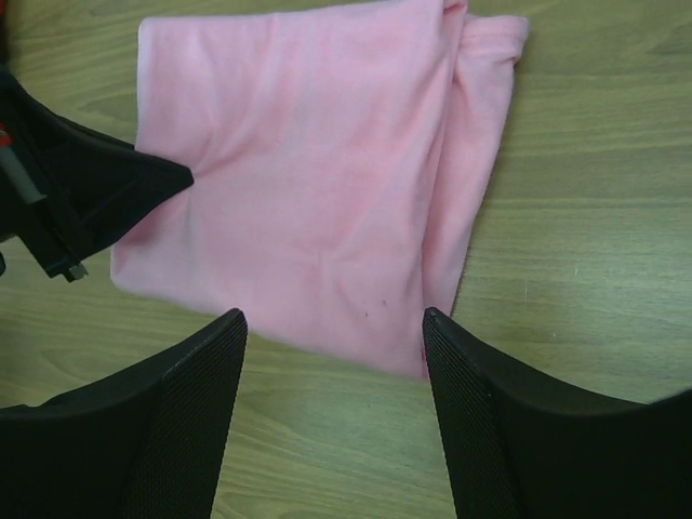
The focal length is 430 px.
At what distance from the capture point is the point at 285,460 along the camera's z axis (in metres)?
0.260

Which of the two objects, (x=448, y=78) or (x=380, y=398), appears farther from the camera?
(x=380, y=398)

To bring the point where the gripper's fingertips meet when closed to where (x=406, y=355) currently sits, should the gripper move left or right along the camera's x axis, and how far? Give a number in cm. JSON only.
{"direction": "right", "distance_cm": 3.4}

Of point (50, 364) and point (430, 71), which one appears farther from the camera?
point (50, 364)

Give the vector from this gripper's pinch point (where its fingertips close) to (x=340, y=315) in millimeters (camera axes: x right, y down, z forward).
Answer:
(1, 8, 73)

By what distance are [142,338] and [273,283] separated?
0.463 ft

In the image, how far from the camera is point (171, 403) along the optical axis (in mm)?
88

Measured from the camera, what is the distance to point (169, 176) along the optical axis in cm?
26.3

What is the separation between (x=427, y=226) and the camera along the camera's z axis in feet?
0.721

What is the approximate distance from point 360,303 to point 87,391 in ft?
0.485

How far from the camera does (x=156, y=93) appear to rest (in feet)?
0.869

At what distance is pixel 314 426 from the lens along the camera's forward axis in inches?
10.02

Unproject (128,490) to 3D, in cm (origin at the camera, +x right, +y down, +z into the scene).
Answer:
(-3.8, 3.9, 7.1)

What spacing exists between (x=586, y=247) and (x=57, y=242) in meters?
0.263

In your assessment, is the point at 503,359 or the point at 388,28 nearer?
the point at 503,359

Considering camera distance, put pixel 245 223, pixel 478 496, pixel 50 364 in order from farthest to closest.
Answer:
1. pixel 50 364
2. pixel 245 223
3. pixel 478 496

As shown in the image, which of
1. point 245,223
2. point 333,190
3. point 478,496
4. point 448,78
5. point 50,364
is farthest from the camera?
point 50,364

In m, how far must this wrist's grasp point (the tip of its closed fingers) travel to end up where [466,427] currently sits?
0.065

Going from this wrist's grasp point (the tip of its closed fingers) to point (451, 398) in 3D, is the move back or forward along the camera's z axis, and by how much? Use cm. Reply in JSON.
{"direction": "back", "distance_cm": 3.9}

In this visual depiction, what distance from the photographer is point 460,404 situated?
0.331 feet

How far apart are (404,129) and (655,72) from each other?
0.395ft

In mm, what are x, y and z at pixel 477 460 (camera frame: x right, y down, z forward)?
(27, 41, 88)

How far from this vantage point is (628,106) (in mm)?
202

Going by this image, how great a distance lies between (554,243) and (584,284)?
24 millimetres

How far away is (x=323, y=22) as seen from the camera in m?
0.240

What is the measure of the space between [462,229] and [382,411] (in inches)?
4.33

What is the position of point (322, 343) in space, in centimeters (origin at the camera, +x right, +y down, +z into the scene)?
(-1.4, 4.3, 22.6)
